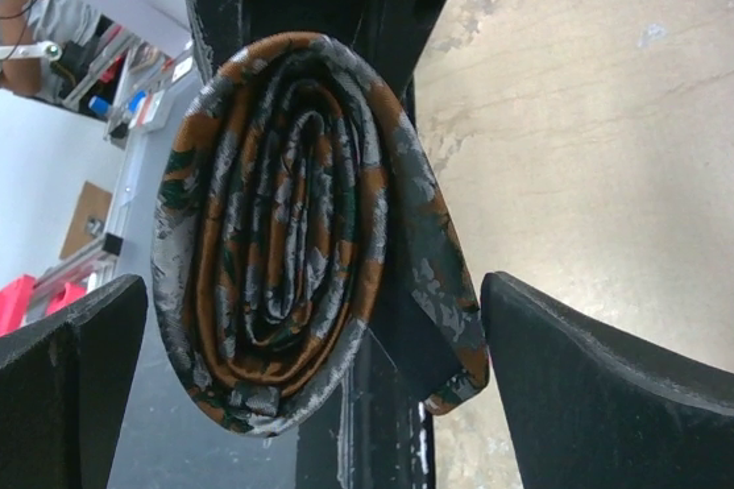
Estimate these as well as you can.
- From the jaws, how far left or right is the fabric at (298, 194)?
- 4 mm left
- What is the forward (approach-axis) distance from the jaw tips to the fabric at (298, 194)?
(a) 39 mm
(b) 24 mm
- (b) 24 mm
